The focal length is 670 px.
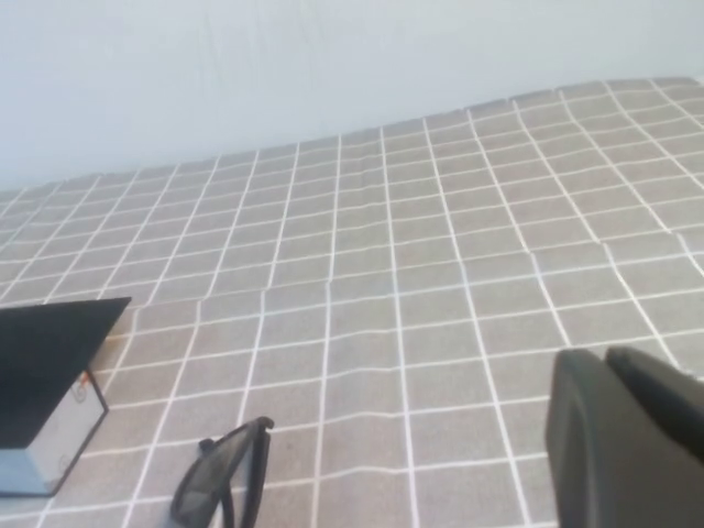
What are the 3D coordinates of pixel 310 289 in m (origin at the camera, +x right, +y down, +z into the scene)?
(-0.030, 0.009, 0.507)

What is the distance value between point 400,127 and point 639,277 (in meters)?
0.411

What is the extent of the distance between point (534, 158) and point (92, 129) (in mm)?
497

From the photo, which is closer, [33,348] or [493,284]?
[33,348]

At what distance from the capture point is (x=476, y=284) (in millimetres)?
475

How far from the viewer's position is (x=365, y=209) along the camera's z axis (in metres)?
0.616

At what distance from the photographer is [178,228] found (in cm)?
65.4

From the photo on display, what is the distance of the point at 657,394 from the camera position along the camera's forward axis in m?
0.096

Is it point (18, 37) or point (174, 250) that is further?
point (18, 37)

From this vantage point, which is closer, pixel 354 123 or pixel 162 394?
pixel 162 394

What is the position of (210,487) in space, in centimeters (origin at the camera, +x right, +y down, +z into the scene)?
(-7.2, 10.9, 34.9)

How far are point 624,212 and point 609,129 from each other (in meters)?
0.184

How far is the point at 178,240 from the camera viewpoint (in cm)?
62.8

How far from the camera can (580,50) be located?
0.766 meters

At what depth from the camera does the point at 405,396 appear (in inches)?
15.20

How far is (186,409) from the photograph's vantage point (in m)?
0.411

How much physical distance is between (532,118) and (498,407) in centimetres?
46.7

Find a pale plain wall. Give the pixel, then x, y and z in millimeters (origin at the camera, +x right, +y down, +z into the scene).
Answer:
(331,65), at (-20, -239, 753)
